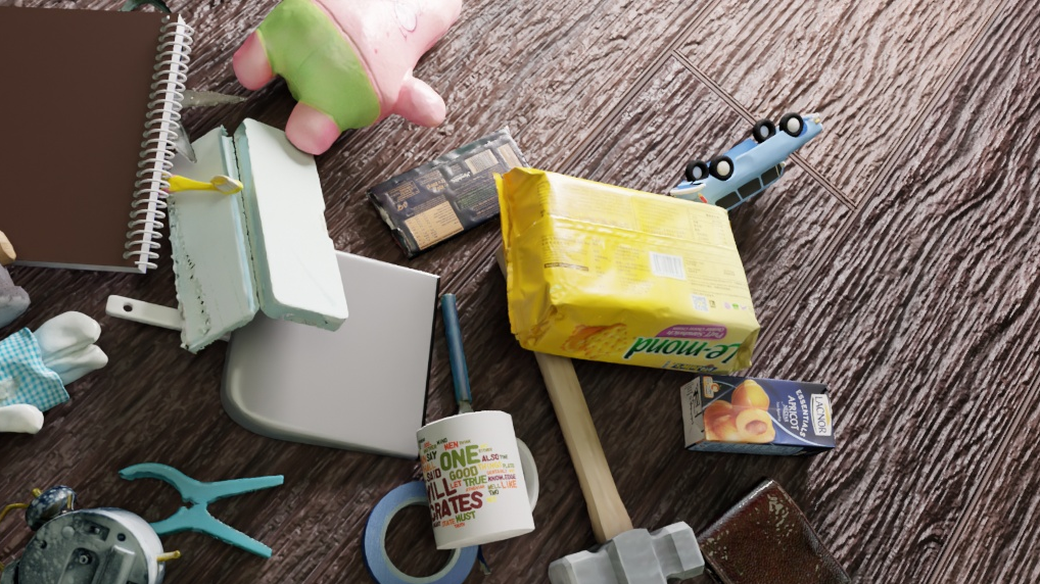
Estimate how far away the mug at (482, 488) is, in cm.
72.3
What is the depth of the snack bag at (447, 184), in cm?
83.5
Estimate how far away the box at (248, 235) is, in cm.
73.5
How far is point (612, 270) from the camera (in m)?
0.767
